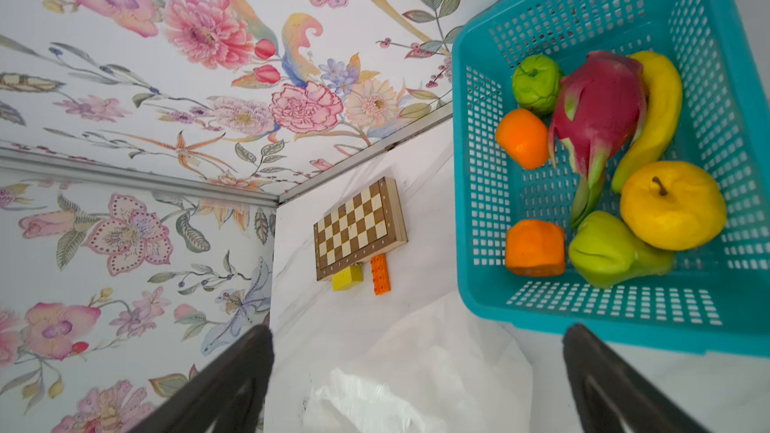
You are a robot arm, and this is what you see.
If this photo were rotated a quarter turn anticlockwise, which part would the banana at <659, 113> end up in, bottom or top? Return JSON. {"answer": "top"}
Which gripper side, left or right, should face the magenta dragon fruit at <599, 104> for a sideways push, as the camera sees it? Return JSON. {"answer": "right"}
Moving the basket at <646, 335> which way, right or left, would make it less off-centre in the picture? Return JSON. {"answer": "left"}
